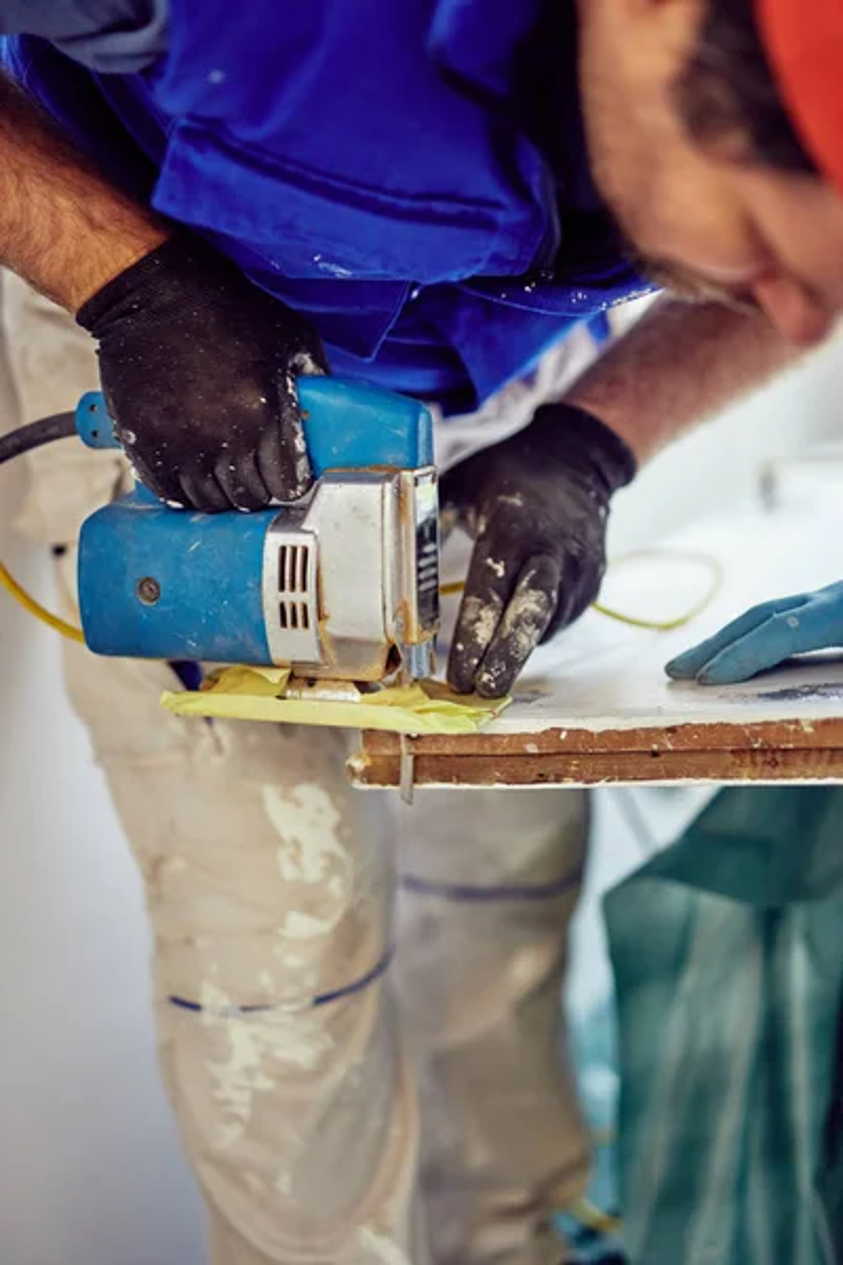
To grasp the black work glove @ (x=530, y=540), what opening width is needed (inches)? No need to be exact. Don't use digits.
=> four inches
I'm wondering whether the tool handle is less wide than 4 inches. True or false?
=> true
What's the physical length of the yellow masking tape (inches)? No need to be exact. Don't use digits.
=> eight inches
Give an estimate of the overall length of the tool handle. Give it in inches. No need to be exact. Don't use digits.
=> eight inches
